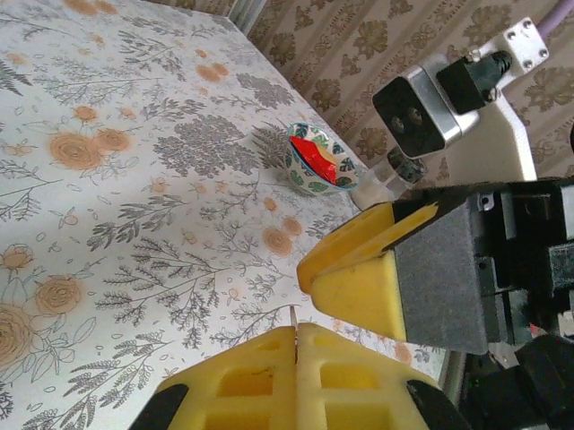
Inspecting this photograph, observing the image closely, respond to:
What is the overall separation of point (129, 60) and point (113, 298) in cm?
33.2

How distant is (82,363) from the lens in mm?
225

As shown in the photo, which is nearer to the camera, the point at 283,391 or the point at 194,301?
the point at 283,391

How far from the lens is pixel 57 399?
0.208 metres

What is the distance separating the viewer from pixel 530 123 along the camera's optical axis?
0.563 metres

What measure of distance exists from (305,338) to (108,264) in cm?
24.2

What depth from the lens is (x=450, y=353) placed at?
1.556 ft

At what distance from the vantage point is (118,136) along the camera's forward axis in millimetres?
361

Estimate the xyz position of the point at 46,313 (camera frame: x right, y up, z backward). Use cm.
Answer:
(-16.3, -6.5, -23.0)

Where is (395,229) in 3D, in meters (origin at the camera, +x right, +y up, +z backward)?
(0.044, -0.006, -0.146)

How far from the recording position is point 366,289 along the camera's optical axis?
5.12 inches

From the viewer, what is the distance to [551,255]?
124 millimetres

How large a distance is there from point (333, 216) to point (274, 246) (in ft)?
0.460

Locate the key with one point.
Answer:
(294, 315)

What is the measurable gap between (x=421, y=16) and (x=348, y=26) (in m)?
0.136

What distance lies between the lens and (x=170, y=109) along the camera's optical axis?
0.437m

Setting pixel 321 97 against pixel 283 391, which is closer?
pixel 283 391

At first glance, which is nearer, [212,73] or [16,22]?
[16,22]
